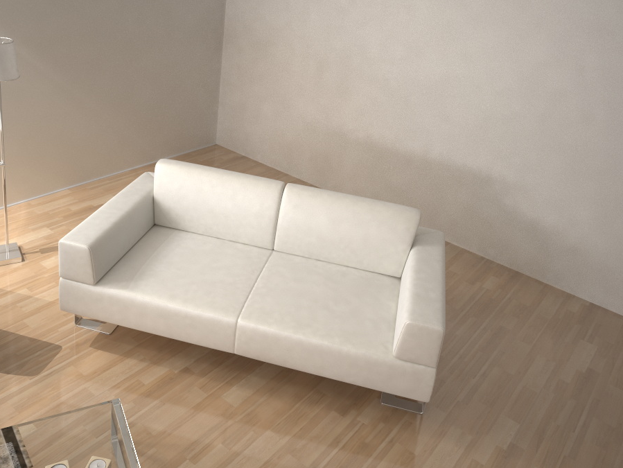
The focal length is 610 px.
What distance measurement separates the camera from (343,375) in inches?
110

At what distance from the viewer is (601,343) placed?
365 centimetres

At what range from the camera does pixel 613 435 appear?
304 centimetres

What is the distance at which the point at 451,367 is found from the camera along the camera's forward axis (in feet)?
10.9

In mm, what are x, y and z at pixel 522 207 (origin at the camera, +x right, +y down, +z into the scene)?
(1397, -178, 4064)

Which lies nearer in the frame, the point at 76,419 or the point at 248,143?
the point at 76,419

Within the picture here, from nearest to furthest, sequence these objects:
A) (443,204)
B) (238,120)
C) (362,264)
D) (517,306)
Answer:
(362,264) < (517,306) < (443,204) < (238,120)

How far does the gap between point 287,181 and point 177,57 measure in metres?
1.37

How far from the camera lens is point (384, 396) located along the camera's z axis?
10.0 ft

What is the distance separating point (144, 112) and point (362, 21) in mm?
1882

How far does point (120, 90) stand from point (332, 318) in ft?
8.79

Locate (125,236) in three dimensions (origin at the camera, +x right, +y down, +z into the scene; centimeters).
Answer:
(-94, 1, 309)

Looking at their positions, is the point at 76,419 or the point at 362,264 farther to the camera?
the point at 362,264

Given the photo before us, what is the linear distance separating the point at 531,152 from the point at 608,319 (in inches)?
43.4

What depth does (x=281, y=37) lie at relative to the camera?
4762mm

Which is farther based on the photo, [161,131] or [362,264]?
[161,131]

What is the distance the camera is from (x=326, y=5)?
4407 millimetres

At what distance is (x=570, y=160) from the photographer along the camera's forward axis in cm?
377

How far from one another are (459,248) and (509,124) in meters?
0.99

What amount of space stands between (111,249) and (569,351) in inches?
99.5

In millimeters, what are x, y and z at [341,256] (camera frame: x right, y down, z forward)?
(155, 111, 3240)

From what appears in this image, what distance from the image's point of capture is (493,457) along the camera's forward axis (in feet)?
9.29

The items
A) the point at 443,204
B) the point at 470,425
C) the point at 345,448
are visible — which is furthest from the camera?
the point at 443,204
